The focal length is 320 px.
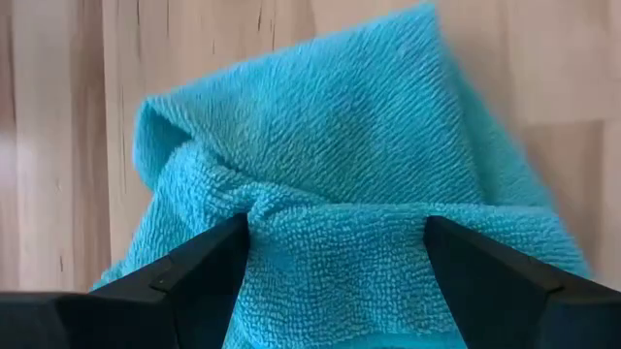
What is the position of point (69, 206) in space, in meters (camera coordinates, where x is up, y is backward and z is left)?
(-0.014, -0.146, 0.114)

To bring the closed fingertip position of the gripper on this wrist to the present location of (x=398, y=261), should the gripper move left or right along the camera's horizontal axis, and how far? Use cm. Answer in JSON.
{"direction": "right", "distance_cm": 1.9}

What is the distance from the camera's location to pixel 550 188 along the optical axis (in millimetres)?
134

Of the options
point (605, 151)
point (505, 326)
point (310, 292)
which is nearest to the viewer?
point (505, 326)

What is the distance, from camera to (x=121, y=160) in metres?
0.146

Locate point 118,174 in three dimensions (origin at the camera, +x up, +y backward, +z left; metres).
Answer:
(0.001, -0.145, 0.090)

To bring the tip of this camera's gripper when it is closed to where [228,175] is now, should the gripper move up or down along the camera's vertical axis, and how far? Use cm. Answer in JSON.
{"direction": "up", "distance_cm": 1.9}

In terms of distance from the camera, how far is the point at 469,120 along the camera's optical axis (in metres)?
0.125

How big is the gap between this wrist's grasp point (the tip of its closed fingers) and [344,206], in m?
0.009

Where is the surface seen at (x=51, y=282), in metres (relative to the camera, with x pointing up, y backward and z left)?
(-0.049, -0.145, 0.122)

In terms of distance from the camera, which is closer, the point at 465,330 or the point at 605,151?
the point at 465,330

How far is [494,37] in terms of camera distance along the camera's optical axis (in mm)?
138

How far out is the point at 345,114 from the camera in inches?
4.72

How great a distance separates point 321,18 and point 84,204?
0.458 feet

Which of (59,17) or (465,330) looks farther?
(59,17)

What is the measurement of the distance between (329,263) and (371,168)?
0.125ft

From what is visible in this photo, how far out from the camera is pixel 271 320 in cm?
10.7

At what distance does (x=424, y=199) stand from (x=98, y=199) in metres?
0.144

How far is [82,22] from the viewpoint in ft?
0.489

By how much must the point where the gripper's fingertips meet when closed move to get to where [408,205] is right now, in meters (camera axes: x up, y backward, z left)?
(0.009, 0.000, -0.023)

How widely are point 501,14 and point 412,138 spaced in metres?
0.077

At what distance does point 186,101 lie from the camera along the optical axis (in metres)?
0.123

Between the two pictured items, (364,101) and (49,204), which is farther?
(49,204)

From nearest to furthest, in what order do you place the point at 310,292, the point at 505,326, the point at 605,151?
the point at 505,326 → the point at 310,292 → the point at 605,151

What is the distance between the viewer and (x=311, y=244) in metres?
0.105

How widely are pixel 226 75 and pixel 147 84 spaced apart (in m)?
0.046

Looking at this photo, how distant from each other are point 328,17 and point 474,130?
0.081 metres
